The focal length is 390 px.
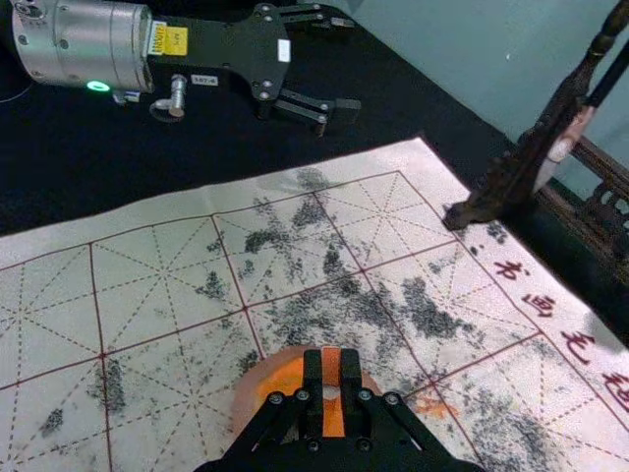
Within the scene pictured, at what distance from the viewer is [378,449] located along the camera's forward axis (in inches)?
3.88

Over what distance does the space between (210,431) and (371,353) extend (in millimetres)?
114

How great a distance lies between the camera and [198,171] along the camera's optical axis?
375 mm

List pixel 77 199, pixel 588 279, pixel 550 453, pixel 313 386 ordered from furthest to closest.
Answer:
pixel 77 199 → pixel 588 279 → pixel 550 453 → pixel 313 386

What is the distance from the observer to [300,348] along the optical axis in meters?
0.251

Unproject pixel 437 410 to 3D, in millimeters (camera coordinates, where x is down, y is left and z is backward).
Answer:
(111, -80, -244)

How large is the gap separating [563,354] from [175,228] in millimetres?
313

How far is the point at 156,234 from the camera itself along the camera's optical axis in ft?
1.053

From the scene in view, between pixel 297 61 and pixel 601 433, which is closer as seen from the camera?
pixel 601 433

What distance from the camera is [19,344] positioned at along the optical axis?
10.01 inches

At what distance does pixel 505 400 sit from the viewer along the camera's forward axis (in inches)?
9.83

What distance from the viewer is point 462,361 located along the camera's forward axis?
0.873ft

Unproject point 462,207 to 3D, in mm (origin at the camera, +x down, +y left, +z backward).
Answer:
(-25, -130, -336)

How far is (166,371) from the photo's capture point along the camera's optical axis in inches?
9.82

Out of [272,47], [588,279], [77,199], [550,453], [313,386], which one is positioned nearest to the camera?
[313,386]

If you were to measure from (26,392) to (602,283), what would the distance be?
42.7 cm

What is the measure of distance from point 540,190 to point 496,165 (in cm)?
3.9

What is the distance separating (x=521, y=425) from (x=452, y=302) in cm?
9.2

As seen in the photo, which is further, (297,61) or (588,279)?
(297,61)

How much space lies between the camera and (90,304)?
276 millimetres

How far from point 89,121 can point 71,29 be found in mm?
196

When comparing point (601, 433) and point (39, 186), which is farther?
point (39, 186)

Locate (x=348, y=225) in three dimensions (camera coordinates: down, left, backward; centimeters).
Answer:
(-0.9, -3.2, -34.5)
